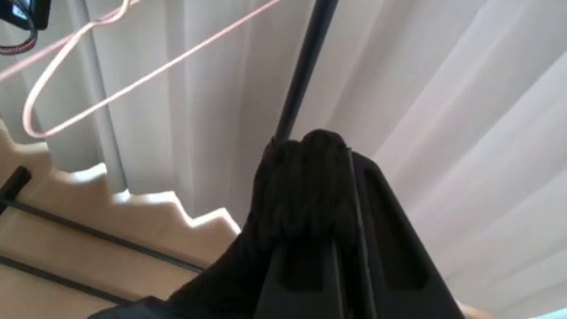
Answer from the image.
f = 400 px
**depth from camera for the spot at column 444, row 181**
Around 90.2 centimeters

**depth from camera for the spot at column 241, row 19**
Around 76.2 centimeters

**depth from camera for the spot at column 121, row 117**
Around 103.1 centimeters

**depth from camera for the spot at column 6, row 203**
Around 126.1 centimeters

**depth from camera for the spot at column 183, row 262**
Around 127.7 centimeters

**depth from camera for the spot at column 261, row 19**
Around 75.3 centimeters

